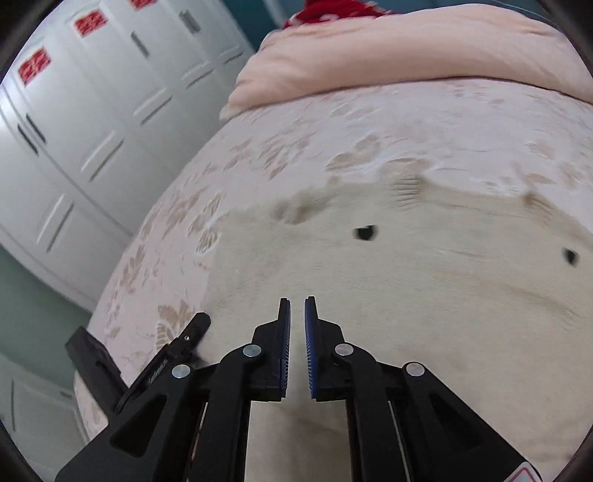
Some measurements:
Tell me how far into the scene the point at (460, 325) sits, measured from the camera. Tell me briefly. Roughly 0.139 m from the viewpoint.
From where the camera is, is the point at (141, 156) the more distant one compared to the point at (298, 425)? Yes
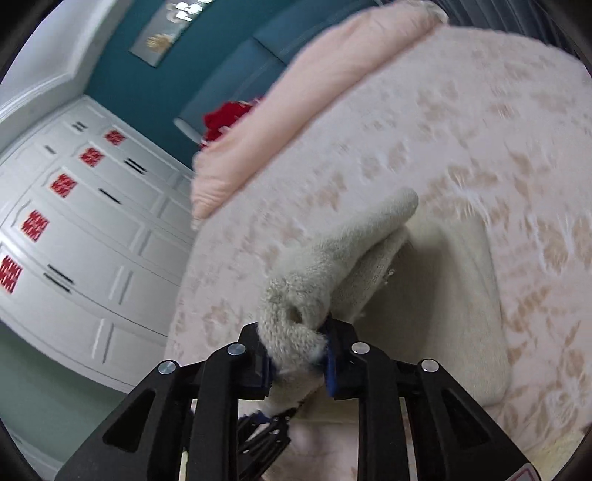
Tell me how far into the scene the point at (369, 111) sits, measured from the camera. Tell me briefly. Roughly 0.584 m from the viewpoint.
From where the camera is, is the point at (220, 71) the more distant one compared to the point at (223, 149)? Yes
